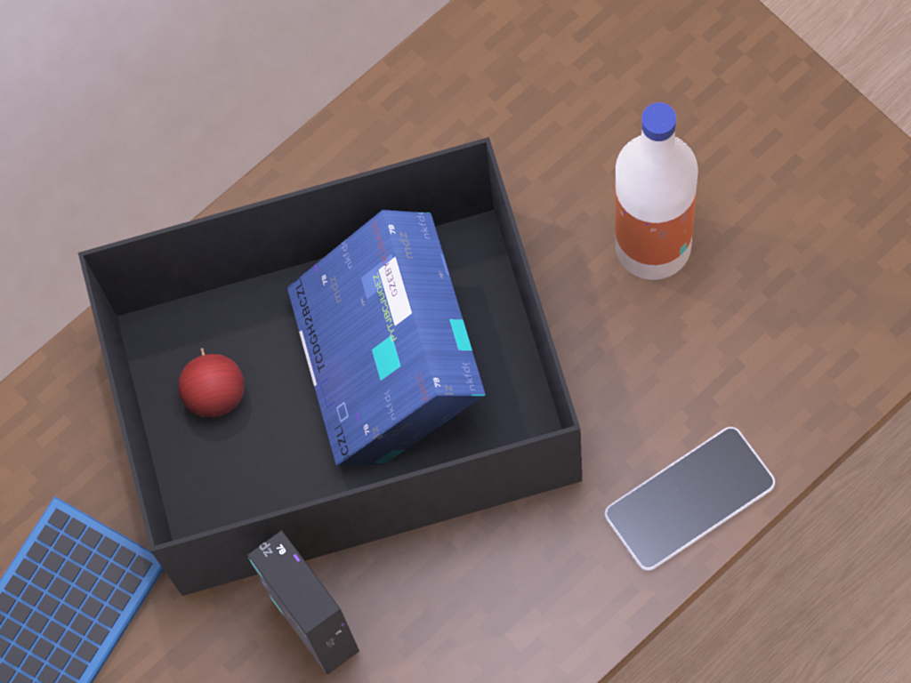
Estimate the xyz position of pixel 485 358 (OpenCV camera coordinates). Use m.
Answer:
(0.029, 0.017, 2.407)

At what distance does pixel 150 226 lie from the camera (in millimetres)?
3140

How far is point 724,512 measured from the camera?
7.664ft

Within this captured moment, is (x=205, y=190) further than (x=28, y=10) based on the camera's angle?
Yes

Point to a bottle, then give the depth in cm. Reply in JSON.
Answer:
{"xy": [655, 197], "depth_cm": 224.3}

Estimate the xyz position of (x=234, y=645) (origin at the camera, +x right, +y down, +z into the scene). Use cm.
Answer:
(-21.0, 28.9, 233.0)

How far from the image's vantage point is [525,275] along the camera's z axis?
7.495 ft

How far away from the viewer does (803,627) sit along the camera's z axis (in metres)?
3.04

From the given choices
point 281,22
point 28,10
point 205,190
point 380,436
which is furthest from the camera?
point 205,190

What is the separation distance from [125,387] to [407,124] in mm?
409

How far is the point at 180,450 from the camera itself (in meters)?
2.39

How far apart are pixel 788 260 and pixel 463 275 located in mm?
322

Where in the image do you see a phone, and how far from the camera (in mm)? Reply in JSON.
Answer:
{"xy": [689, 499], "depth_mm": 2342}

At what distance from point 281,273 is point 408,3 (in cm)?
85.4

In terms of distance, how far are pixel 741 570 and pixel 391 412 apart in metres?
0.92

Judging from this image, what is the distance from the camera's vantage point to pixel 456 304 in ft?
7.54

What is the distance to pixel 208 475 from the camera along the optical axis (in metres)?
2.38

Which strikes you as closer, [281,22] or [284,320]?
[284,320]

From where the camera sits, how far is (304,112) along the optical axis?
322.5 cm
